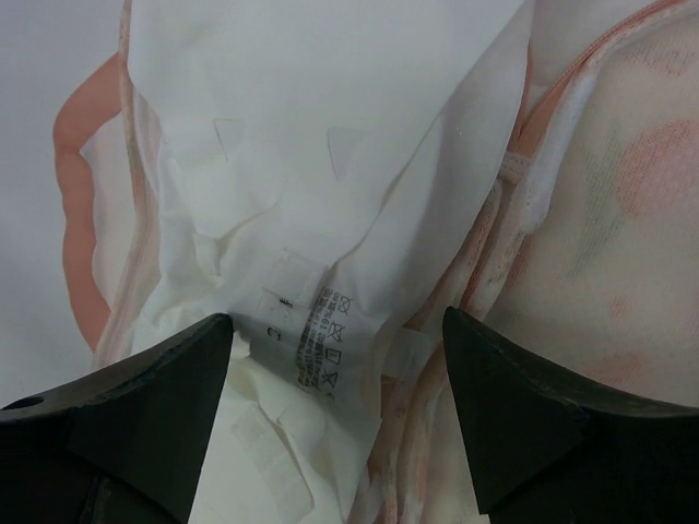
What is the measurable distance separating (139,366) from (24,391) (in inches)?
12.86

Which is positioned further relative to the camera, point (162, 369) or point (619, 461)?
point (162, 369)

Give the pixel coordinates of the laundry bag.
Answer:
[634, 218]

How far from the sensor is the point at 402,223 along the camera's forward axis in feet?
0.401

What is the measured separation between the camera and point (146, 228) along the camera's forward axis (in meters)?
0.238

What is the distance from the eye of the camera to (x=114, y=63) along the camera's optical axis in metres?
0.230

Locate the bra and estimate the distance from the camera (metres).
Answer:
(306, 131), 0.139 metres

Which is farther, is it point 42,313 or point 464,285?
point 42,313

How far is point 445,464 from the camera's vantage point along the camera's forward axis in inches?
6.80

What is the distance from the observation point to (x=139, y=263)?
24.5 cm

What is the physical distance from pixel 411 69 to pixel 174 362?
0.316ft

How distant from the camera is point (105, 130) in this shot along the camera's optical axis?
24.2 cm

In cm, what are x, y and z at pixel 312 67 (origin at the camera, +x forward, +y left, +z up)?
(13.3, 1.2, 6.2)

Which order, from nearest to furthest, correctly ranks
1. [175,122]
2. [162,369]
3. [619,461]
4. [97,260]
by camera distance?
[619,461]
[162,369]
[175,122]
[97,260]

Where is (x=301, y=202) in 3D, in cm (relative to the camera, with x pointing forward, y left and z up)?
(14.1, 1.6, 2.0)

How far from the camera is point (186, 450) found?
0.353 ft

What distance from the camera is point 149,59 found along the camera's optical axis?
0.157 m

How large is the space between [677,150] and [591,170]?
0.023 m

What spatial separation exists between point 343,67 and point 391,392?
0.118 metres
